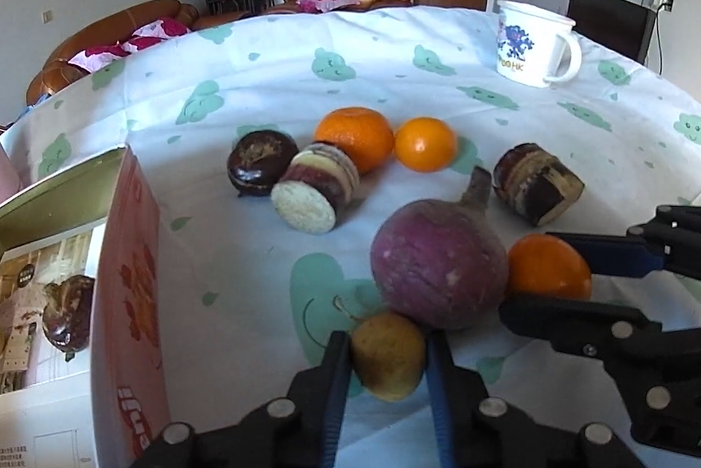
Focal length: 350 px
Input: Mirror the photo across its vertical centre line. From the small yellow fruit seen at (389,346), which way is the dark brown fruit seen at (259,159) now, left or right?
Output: Right
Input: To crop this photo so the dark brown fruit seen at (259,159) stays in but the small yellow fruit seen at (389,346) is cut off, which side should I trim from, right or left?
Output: Right
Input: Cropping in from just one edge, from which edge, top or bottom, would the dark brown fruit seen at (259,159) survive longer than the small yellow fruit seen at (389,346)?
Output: Bottom
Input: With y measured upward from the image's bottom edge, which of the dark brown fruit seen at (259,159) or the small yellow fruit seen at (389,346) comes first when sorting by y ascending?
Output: The small yellow fruit
